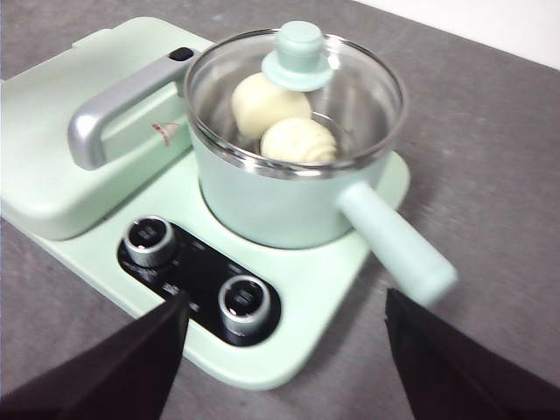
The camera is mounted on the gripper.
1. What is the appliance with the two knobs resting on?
It is resting on a dark grey surface.
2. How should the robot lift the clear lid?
Grip it gently by the knob on top and lift it straight up, keeping it level.
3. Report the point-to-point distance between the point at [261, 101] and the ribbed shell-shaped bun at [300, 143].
Roughly 5.2 centimetres
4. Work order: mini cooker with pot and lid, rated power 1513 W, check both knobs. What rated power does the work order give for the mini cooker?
The work order gives a rated power of 1513 W.
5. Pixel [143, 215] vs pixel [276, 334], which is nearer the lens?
Pixel [276, 334]
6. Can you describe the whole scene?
A pale green cooking appliance with two silver knobs sits on a dark grey surface. On its right side is a matching pot with a clear lid, holding pale, bun-like items, and on its left is a closed section with a metallic handle. Two dark, blurry gripper tips show at the bottom of the view.
